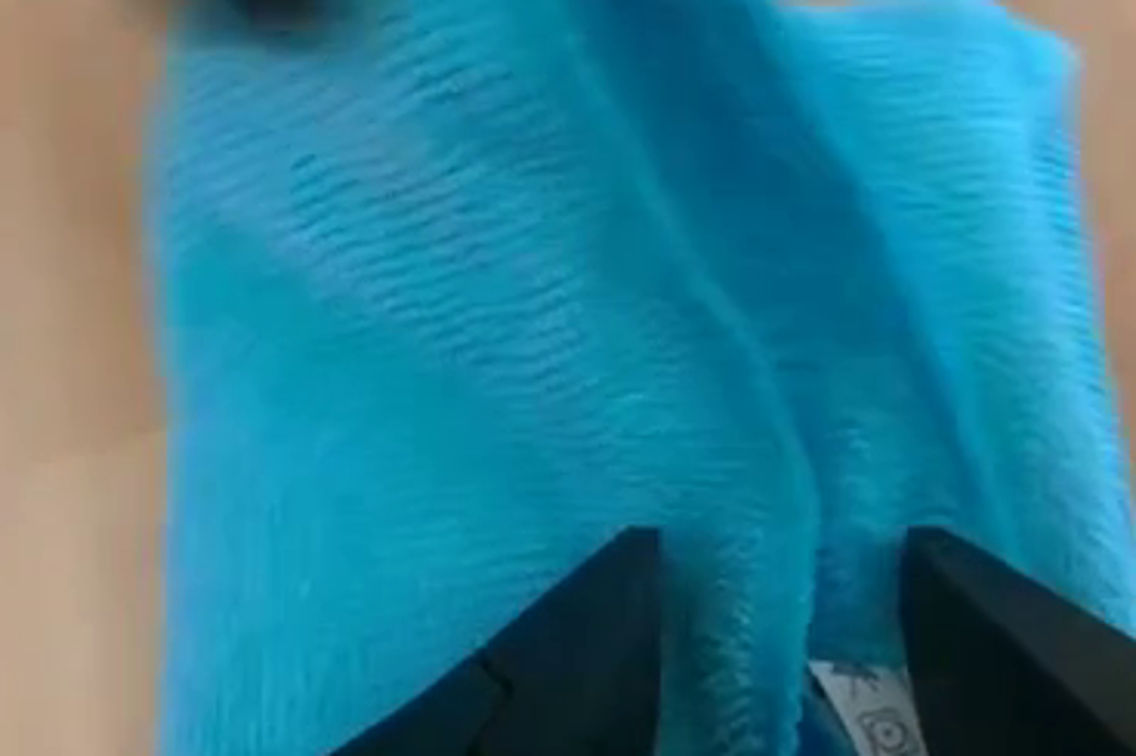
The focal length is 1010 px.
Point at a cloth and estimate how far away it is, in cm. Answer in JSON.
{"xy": [757, 501], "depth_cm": 11.5}
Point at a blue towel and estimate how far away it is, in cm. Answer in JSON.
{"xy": [773, 575], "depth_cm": 11.3}
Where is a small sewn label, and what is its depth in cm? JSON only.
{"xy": [872, 739], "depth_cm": 11.1}
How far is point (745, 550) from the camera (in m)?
0.114
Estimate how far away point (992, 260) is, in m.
0.120
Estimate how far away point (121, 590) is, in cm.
13.1
